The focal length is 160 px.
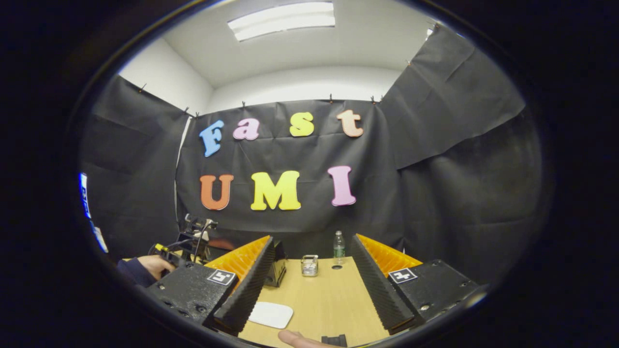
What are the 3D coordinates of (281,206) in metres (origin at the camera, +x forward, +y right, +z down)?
(1.038, -0.202, 0.224)

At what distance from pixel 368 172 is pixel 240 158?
3.227 feet

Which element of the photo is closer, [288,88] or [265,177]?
[265,177]

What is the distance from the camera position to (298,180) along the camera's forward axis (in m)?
1.094

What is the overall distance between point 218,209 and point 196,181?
0.371m

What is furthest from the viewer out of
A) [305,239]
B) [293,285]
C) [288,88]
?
[288,88]

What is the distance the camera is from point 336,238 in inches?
30.54

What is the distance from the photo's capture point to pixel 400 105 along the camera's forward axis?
36.09 inches

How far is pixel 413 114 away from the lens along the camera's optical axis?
77.8cm

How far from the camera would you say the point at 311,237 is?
3.170 feet

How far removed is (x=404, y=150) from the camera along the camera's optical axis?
929 millimetres

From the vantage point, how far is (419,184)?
788 mm

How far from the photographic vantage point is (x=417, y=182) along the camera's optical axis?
0.803 meters

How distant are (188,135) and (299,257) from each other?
1624 mm

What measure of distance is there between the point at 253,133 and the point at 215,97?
1833mm

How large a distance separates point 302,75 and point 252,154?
181.0 centimetres

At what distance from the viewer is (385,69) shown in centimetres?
190.5

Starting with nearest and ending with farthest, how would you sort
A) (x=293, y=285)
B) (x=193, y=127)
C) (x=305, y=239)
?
(x=293, y=285), (x=305, y=239), (x=193, y=127)

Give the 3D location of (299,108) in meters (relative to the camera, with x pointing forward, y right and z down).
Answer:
(1.263, -0.099, -0.692)

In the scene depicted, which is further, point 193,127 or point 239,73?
point 239,73

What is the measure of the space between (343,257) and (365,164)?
28.74 inches

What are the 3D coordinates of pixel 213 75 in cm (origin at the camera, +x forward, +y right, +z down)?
(170.8, -169.0, -201.9)
